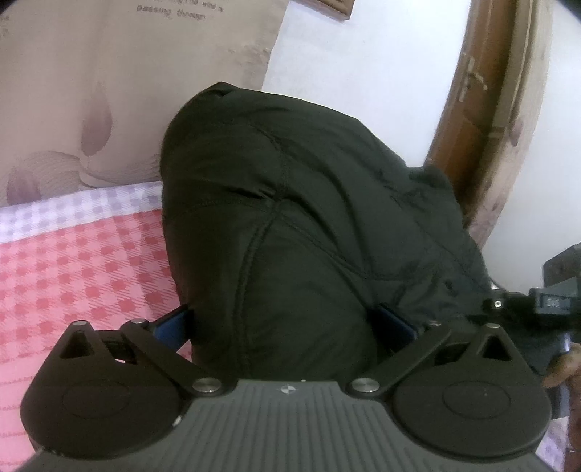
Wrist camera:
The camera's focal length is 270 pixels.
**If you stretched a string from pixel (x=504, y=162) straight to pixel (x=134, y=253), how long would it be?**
roughly 1219 mm

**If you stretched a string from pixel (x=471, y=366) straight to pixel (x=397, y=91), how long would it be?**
roughly 610 mm

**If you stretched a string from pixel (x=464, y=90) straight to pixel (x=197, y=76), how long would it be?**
roughly 790 mm

